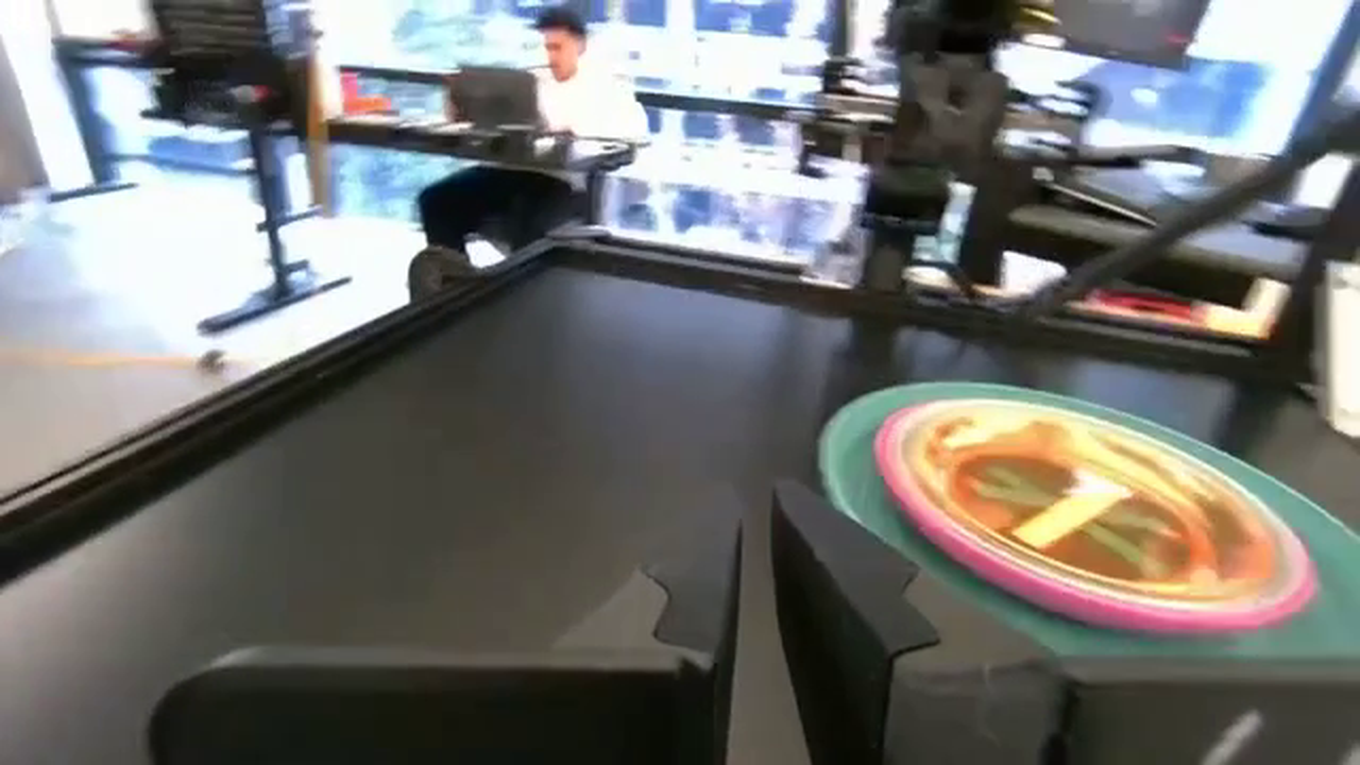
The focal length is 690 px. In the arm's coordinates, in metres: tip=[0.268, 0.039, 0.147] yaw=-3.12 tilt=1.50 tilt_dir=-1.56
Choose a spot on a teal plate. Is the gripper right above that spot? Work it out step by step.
Teal plate: at (1320, 636)
Spot straight below the gripper: below the image
Offset right in the image ~ 0.257 m
Offset up in the image ~ 0.118 m
Image right, in the arm's axes = (cos(yaw), sin(yaw)) = (cos(-3.12), sin(-3.12)) = (-1.000, -0.022)
Image up, in the arm's axes = (-sin(yaw), cos(yaw)) = (0.022, -1.000)
Move = offset right * image right + offset up * image up = 0.257 * (-1.000, -0.022) + 0.118 * (0.022, -1.000) = (-0.254, -0.124) m
Target = tip + move = (0.268, 0.039) + (-0.254, -0.124) = (0.014, -0.085) m
Length of the move = sqrt((-0.254)**2 + (-0.124)**2) = 0.283 m
Lined up (within 0.02 m)? 0.283 >= 0.02, so no
